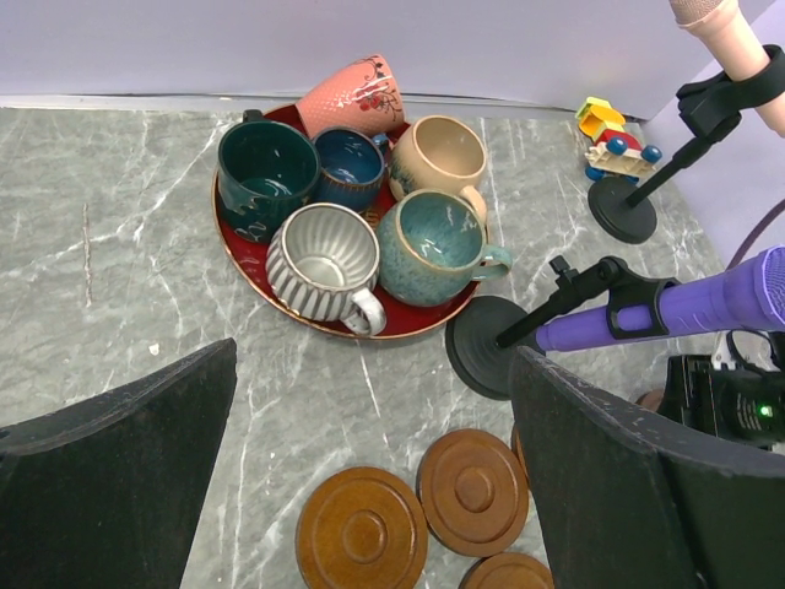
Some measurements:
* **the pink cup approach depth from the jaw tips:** 394 mm
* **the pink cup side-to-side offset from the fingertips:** 30 mm to the left
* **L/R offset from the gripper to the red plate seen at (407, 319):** 20 mm to the right
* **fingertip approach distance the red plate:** 212 mm
